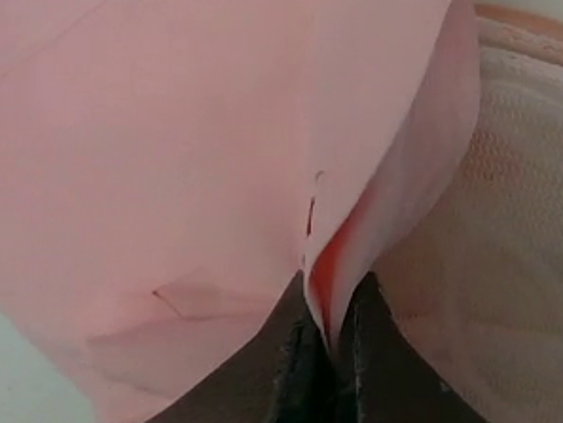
- Looking at this photo, what's the depth of the spot at (562, 230) (cm)?
- Approximately 16.0cm
- In three-dimensional space, how far apart are the spot at (78, 275) and the spot at (76, 340) (cm)?
- Approximately 1.6cm
- how far between the spot at (338, 154) and the spot at (562, 230)
In cm, please.
- Approximately 6.1cm
- Between the spot at (501, 88) and the spot at (562, 4), how far is it (cm)?
- Approximately 2.9cm
- Less than 30cm between the lens and the spot at (562, 4)?
- Yep
- Looking at this photo, is the spot at (76, 340) or the spot at (501, 88) farther from where the picture was taken?
- The spot at (76, 340)
